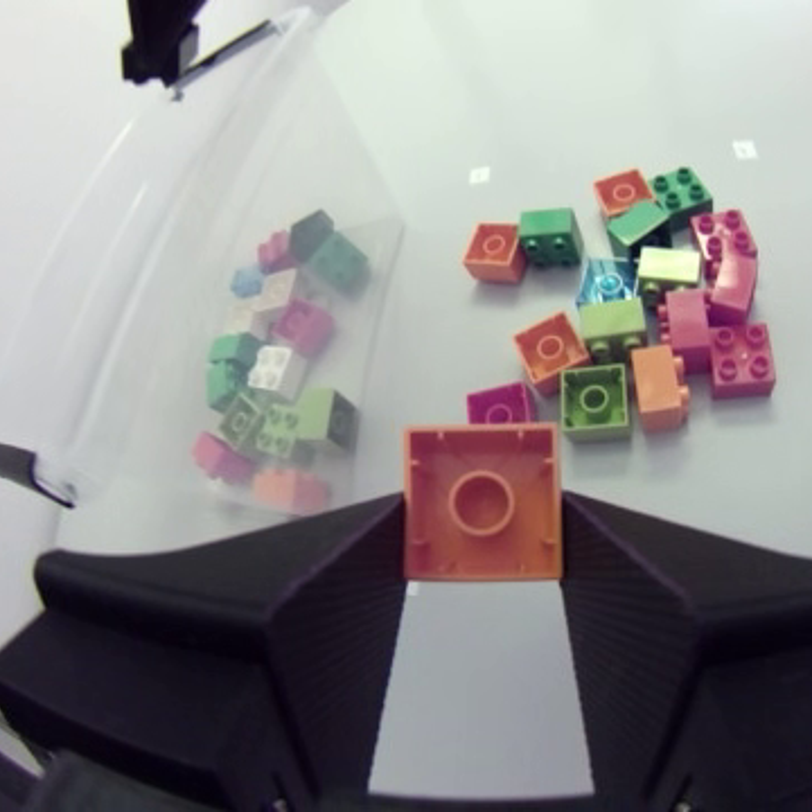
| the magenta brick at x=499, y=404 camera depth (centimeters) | 25.4 |
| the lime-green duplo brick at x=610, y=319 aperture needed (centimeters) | 3.2 |
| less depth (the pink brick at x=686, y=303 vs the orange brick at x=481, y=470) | orange brick |
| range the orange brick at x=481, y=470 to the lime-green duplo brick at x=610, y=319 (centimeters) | 15.8 |
